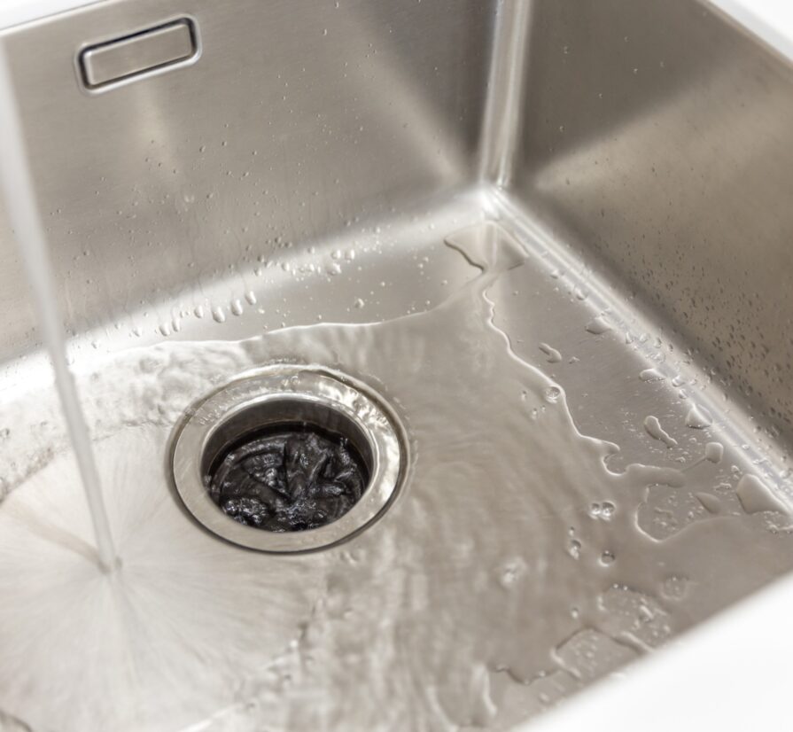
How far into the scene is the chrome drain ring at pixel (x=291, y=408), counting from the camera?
Approximately 0.792 metres.
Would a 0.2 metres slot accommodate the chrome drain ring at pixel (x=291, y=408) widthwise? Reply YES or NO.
YES
